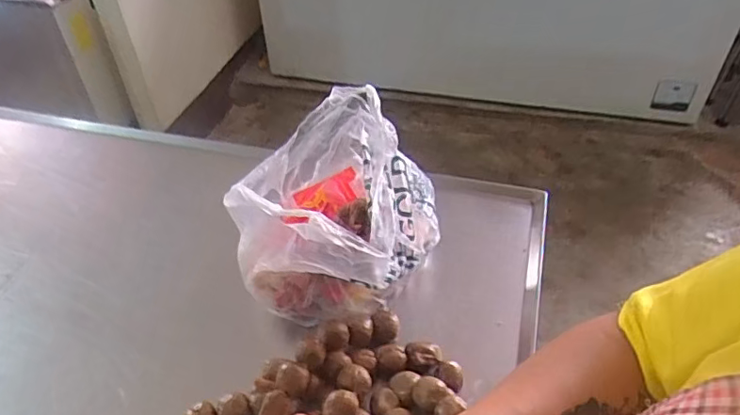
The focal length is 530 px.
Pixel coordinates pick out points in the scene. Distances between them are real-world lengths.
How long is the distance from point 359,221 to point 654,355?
36.4 cm

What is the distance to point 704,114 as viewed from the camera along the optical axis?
2.150 m

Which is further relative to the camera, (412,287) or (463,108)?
(463,108)

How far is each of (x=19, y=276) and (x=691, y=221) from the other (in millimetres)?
1933

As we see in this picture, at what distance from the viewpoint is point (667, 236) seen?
1813 millimetres

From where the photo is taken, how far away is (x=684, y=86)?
2.111 m

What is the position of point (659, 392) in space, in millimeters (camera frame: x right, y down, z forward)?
(177, 114, 337)

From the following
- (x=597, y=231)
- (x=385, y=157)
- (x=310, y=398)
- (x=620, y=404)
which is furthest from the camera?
(x=597, y=231)

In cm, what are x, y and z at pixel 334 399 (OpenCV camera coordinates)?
(-3.5, 18.9, 52.1)

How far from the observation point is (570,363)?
0.362 meters

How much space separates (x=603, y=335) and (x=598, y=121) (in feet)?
6.993

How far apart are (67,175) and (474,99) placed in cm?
183.2

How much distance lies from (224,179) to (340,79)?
178.6 cm

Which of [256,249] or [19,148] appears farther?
[19,148]

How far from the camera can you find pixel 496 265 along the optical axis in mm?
712

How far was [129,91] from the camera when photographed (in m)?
2.015

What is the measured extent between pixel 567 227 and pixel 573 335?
59.51 inches

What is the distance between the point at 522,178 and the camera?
2.111m

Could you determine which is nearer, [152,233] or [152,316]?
[152,316]

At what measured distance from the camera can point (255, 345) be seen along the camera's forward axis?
2.115ft

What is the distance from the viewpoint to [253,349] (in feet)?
2.108

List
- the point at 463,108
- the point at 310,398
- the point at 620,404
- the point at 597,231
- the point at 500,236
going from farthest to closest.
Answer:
the point at 463,108, the point at 597,231, the point at 500,236, the point at 310,398, the point at 620,404

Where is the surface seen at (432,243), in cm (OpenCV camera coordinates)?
(7.4, 4.3, 64.3)
